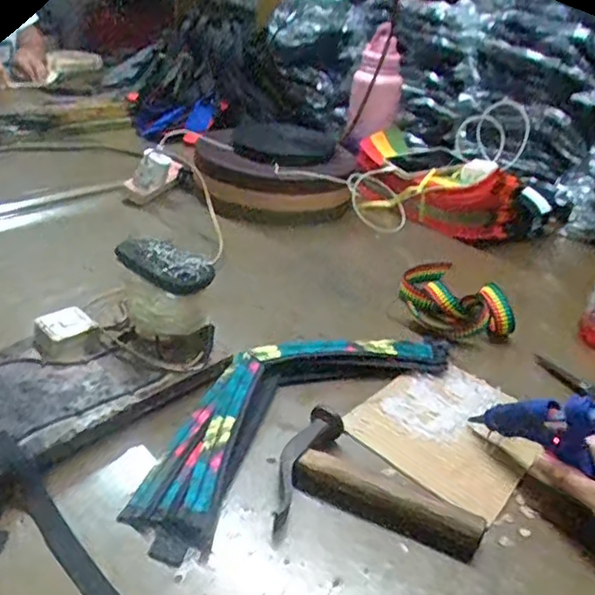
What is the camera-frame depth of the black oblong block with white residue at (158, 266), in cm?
57.2
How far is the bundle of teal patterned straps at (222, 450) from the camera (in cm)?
59.1
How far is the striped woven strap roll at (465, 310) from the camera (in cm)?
76.6
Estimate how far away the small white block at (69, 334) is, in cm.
59.2
